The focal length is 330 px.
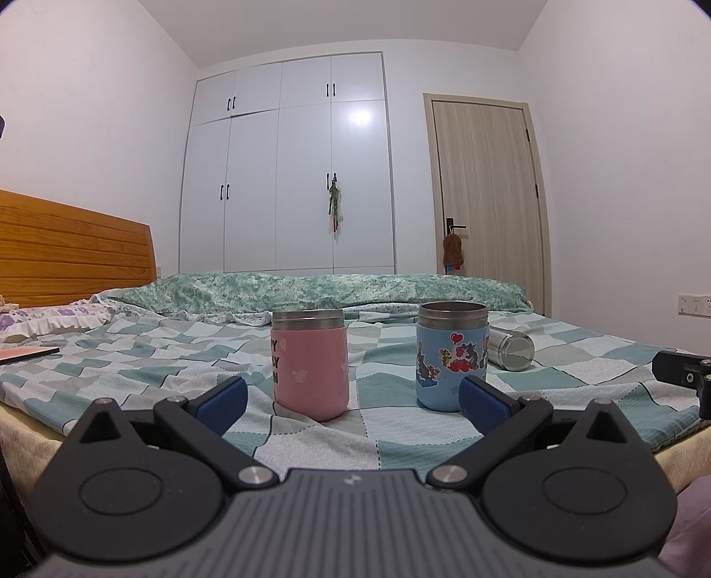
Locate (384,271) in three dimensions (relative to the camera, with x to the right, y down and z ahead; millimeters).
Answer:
(181, -196, 2384)

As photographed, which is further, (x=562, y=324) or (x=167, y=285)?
(x=167, y=285)

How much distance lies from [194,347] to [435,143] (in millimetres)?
2337

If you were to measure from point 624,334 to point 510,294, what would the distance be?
3.290 ft

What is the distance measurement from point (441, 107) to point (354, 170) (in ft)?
3.05

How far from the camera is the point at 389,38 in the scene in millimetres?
2370

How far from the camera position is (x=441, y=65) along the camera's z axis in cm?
234.6

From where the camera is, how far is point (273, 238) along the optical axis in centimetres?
243.2

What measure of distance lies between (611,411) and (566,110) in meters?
2.68

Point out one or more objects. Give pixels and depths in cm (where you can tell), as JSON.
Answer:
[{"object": "wooden headboard", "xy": [71, 248]}, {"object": "pink cup", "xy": [310, 364], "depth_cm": 32.4}, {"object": "rolled green quilt", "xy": [337, 289], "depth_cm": 121.8}, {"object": "blue cartoon-sticker cup", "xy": [452, 361], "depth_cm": 32.6}]

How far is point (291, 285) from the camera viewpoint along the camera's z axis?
1314mm

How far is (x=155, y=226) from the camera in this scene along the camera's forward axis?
7.114 feet

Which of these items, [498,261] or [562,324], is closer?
[562,324]

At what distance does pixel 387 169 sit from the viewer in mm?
2376

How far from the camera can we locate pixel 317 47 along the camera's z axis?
7.894ft

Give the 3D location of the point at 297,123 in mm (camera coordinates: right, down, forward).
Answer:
(-499, -1432, 2415)

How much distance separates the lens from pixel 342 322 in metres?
0.36

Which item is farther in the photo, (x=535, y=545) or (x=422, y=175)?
(x=422, y=175)
